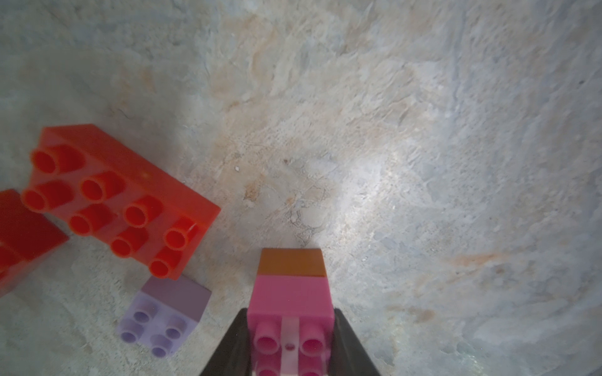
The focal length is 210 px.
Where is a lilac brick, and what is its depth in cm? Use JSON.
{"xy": [164, 314], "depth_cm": 9.7}
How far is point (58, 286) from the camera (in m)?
0.107
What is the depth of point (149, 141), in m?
0.083
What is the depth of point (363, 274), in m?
0.110
